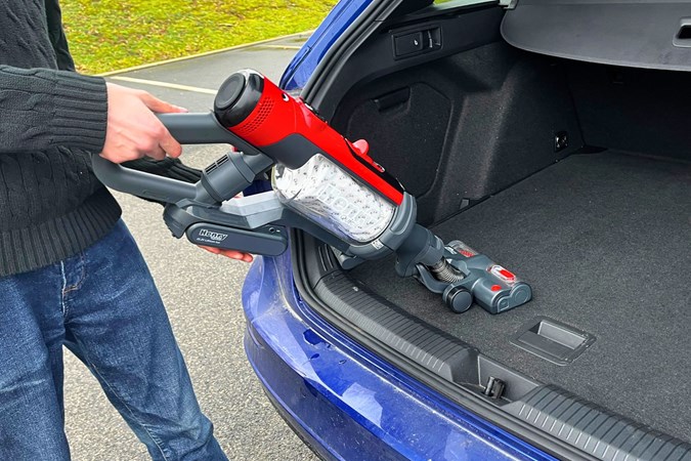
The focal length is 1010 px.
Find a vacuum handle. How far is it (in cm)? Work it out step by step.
Pixel: (166, 184)
Edges: (106, 184), (235, 135)
Size in pixels = sqrt((235 - 106)^2 + (184 - 135)^2) = 138 px
True size ≈ 17.1 cm
Depth = focal length * true size / size in pixels = 1010 * 17.1 / 138 = 125.2 cm
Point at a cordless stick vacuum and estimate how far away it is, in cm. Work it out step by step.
Pixel: (308, 196)
Edges: (93, 156), (529, 288)
Size in pixels = sqrt((529 - 93)^2 + (288 - 156)^2) = 456 px
True size ≈ 61.6 cm
Depth = focal length * true size / size in pixels = 1010 * 61.6 / 456 = 136.4 cm
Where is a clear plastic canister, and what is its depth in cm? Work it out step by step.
Pixel: (333, 200)
Edges: (273, 169), (386, 226)
Size in pixels = sqrt((386 - 273)^2 + (226 - 169)^2) = 127 px
True size ≈ 17.4 cm
Depth = focal length * true size / size in pixels = 1010 * 17.4 / 127 = 138.4 cm
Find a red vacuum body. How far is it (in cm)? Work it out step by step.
Pixel: (294, 131)
Edges: (220, 90), (402, 191)
Size in pixels = sqrt((402 - 220)^2 + (191 - 90)^2) = 208 px
True size ≈ 26.5 cm
Depth = focal length * true size / size in pixels = 1010 * 26.5 / 208 = 128.7 cm
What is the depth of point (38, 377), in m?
1.276
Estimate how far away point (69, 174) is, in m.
1.278
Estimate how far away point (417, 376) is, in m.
1.363
